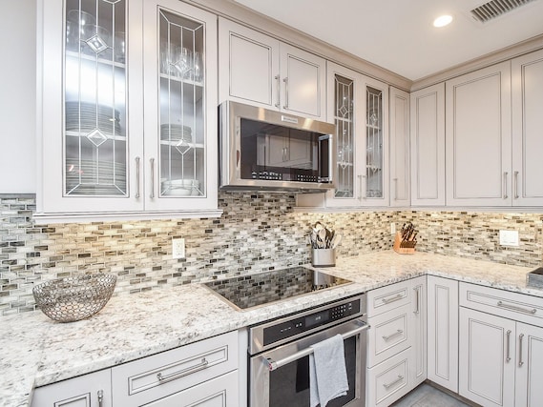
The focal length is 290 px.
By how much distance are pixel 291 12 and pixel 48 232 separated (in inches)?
65.2

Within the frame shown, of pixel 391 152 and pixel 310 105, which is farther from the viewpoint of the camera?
pixel 391 152

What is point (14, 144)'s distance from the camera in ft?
4.37

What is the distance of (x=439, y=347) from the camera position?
2026 millimetres

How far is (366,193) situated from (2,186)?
211 cm

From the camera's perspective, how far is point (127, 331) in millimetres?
1136

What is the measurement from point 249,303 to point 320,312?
37cm

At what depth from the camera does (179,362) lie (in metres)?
1.10

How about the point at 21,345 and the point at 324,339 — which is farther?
the point at 324,339

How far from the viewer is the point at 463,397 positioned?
76.8 inches

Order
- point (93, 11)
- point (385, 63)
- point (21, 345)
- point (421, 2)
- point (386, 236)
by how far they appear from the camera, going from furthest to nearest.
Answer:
point (386, 236), point (385, 63), point (421, 2), point (93, 11), point (21, 345)

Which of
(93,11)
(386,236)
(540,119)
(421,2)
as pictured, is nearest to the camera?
(93,11)

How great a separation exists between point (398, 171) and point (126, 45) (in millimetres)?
2131

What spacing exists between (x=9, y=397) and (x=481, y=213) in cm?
289

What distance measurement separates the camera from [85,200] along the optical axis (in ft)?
3.99

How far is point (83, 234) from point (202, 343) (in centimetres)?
81

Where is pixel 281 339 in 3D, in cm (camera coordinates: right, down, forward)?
(5, 63, 135)

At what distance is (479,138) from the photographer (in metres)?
2.11

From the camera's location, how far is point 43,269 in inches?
53.7

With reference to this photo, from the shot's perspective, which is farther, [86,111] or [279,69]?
[279,69]

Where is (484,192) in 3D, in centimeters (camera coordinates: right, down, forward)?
(156, -8, 207)

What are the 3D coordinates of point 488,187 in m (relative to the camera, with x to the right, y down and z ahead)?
(1.57, -0.12, 2.05)

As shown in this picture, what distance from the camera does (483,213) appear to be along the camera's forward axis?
7.60 ft
